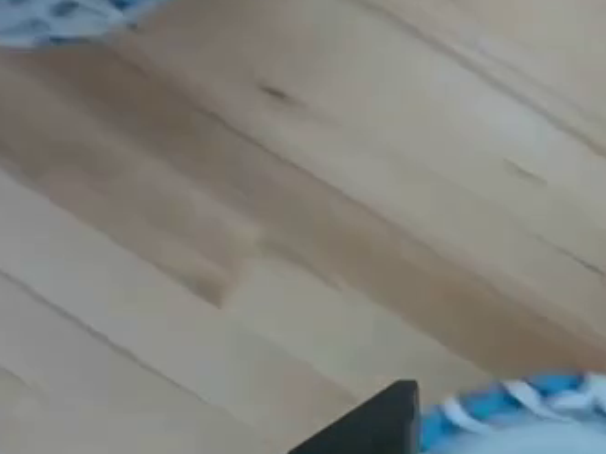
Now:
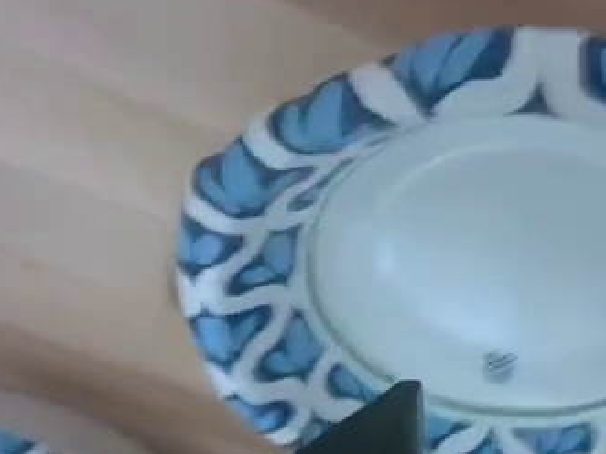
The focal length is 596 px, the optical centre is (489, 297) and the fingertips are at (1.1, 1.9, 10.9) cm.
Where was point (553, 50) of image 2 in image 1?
[601, 383]
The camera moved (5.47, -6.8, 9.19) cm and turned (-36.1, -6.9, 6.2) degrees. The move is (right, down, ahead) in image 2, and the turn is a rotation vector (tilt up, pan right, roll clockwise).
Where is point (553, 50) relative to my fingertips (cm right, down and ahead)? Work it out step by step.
Match in image 1: (601, 383)
Lens distortion: small
Corrected for the turn = (601, 383) rotated by (36.1, 6.9, -6.2) degrees = (687, -43)
Disparity in x = 687 - 553 = 134 px
Pixels from centre = 687 - 489 = 198 px
Depth = (focal length * move right - pixels from centre * move ahead) / disparity = (596 * 5.47 - 198 * 9.19) / 134 = (3260.12 - 1819.62) / 134 = 1440.5 / 134 = 10.8 cm
Right of the camera = (x - centre x) * depth / focal length = (553 - 489) * 10.8 / 596 = 1.2 cm
Down from the camera = (y - centre y) * depth / focal length = (50 - 297) * 10.8 / 596 = -4.5 cm
Offset = (right, down, depth) - fingertips = (1.2, -4.5, 10.8) - (1.1, 1.9, 10.9) = (0.1, -6.4, -0.1) cm
Between the fingers? no
